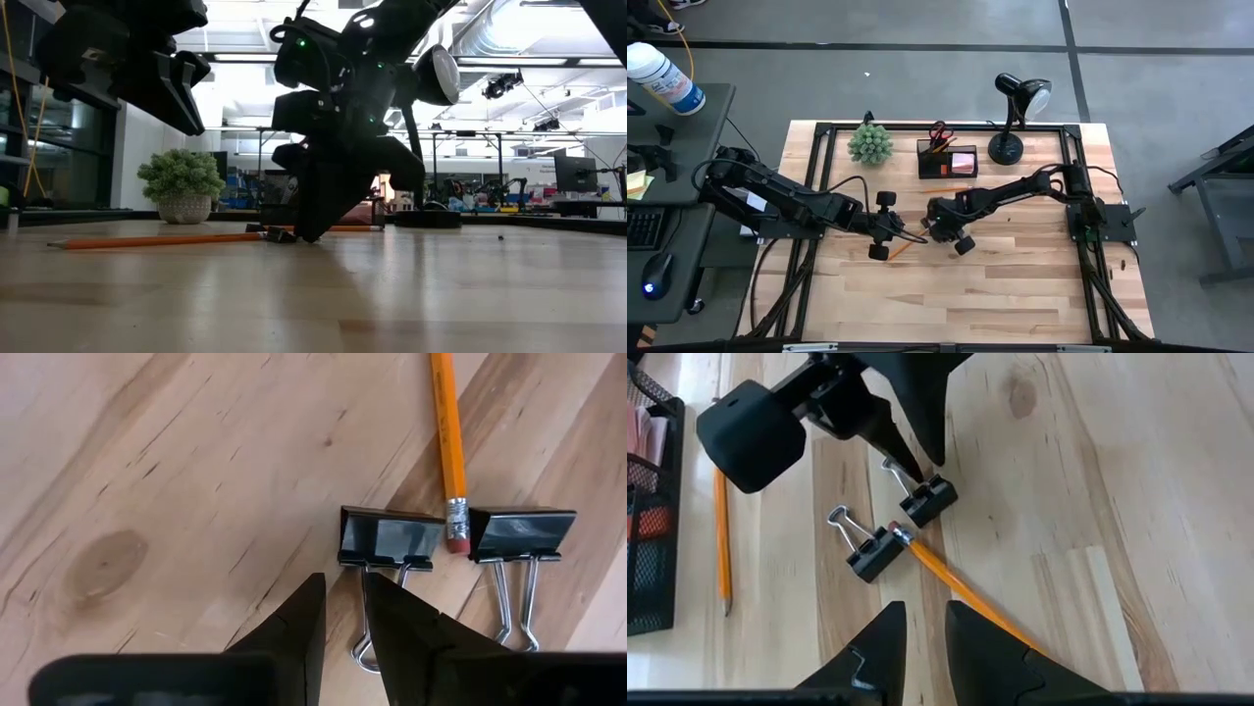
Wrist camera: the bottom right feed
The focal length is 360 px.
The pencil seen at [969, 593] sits 10.6 cm from the gripper's fingertips.
